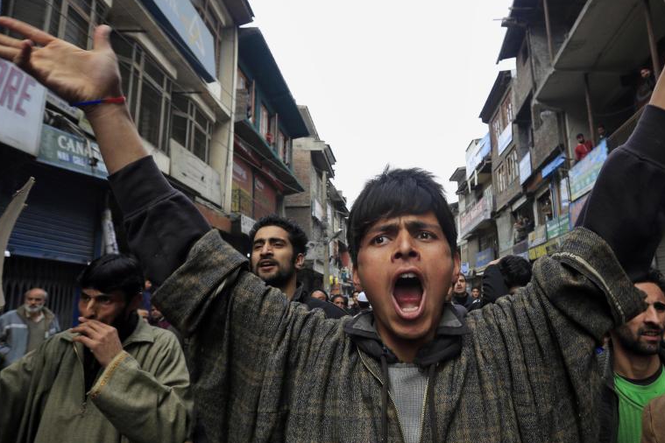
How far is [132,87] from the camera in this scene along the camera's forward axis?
34.9ft

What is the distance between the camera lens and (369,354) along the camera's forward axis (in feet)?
4.42

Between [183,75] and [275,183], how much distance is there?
448 inches

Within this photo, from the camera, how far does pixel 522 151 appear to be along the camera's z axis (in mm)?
21416

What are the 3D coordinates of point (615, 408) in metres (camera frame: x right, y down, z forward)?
(1.39, 0.92, 2.25)

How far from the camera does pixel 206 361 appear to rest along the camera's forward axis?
1.35 meters

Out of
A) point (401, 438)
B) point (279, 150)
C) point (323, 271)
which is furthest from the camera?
point (323, 271)

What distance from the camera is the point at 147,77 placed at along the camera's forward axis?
11.5 m

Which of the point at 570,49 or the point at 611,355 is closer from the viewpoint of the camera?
the point at 611,355

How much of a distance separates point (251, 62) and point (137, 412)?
19.9 meters

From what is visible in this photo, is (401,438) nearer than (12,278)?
Yes

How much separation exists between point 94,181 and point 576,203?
39.2 feet

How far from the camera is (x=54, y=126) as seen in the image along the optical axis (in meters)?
8.17

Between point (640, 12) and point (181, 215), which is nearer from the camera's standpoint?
point (181, 215)

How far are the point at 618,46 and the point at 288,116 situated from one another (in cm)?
1754

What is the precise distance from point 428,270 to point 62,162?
8039mm

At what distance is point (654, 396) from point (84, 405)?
2825 mm

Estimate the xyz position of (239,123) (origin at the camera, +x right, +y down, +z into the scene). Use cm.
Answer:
(-339, -364, 1748)

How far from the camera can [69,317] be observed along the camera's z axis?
8970mm

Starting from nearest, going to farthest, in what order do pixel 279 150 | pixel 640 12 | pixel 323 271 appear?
pixel 640 12
pixel 279 150
pixel 323 271

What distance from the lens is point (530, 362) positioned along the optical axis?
1230 millimetres

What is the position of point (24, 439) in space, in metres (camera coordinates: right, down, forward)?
(-1.38, 0.97, 2.26)

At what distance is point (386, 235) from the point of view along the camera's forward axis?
4.80ft
